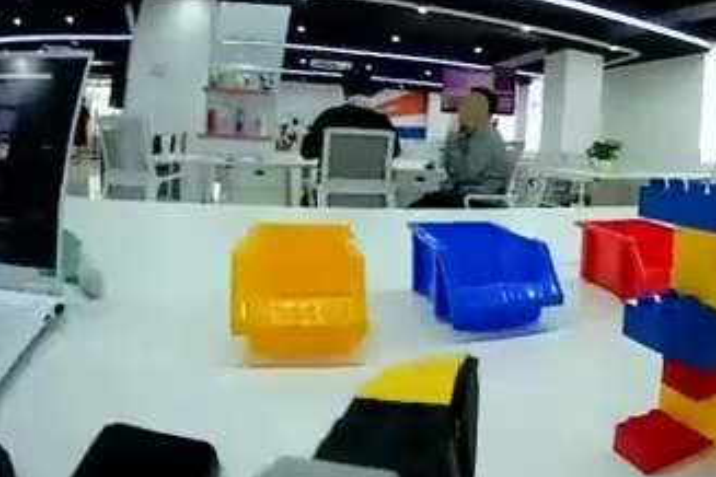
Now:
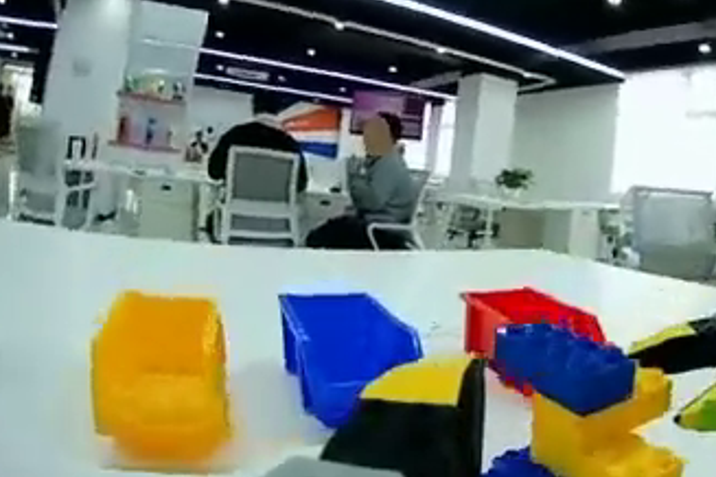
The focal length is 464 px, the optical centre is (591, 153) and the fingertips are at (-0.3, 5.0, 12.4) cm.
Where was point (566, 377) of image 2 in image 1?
[706, 202]
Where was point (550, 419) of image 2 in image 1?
[689, 247]
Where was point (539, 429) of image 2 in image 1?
[678, 263]
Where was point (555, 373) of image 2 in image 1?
[695, 201]
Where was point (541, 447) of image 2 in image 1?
[680, 278]
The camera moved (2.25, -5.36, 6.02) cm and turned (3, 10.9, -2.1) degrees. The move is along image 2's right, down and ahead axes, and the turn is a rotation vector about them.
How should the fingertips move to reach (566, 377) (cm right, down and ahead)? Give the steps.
Same point in image 1: (706, 202)
Lens distortion: too large to triangulate
Depth ≈ 17.5 cm
Right of the camera ≈ -1.0 cm
Down from the camera ≈ 9.2 cm
From the fingertips = (right, down, depth) − fingertips = (-1.0, 9.2, 17.5) − (-0.3, 5.0, 12.4) = (-0.7, 4.2, 5.1) cm
Would the fingertips close on that exact spot? no
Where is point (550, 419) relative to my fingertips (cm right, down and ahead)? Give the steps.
Same point in image 1: (689, 247)
Lens distortion: too large to triangulate
Depth ≈ 17.5 cm
Right of the camera ≈ -1.7 cm
Down from the camera ≈ 11.4 cm
From the fingertips = (right, down, depth) − fingertips = (-1.7, 11.4, 17.5) − (-0.3, 5.0, 12.4) = (-1.4, 6.4, 5.1) cm
Would the fingertips close on that exact spot? no
